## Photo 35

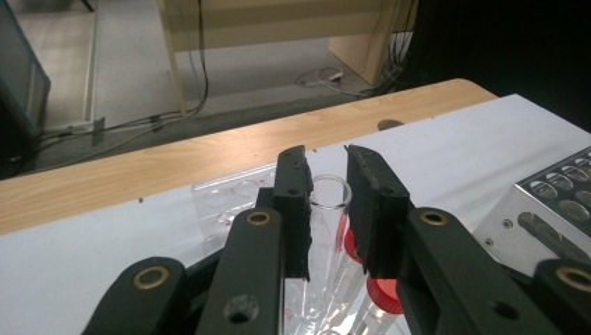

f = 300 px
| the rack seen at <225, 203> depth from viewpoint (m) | 0.215 |
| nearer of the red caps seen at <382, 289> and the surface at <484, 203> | red caps seen at <382, 289> |
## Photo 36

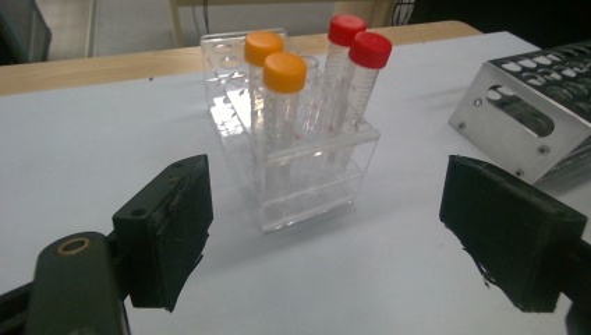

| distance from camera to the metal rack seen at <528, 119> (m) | 0.269 |
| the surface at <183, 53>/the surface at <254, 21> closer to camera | surface at <183, 53> |
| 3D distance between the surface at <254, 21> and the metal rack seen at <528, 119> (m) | 2.121 |
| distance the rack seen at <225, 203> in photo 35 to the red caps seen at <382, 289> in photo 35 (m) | 0.141 |
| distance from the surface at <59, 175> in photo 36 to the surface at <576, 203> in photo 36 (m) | 0.435 |
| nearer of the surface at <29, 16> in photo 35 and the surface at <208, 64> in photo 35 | surface at <208, 64> in photo 35 |
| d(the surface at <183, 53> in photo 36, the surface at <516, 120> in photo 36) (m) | 0.397 |
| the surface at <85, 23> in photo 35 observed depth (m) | 2.372 |
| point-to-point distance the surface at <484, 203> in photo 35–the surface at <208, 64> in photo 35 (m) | 1.944 |
